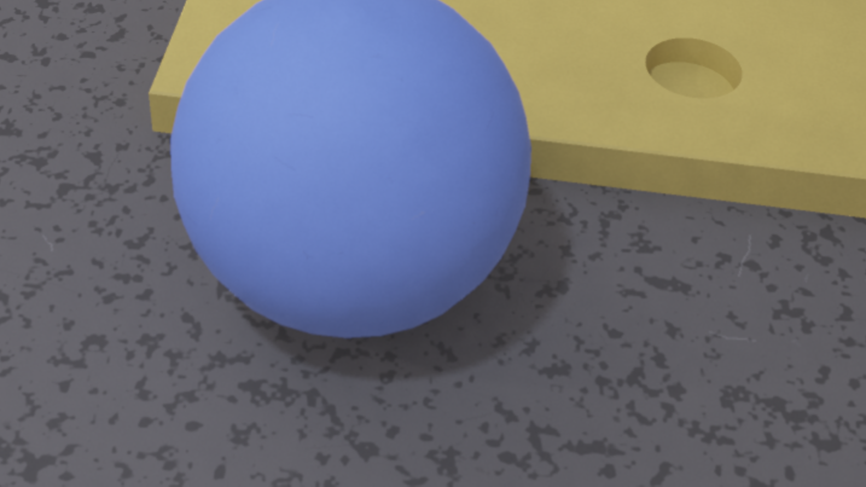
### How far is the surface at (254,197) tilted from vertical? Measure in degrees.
approximately 27°

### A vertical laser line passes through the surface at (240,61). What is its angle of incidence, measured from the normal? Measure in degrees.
approximately 37°

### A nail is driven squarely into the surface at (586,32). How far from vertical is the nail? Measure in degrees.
approximately 0°

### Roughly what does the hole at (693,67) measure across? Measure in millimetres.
approximately 22 mm

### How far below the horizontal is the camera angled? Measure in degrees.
approximately 46°

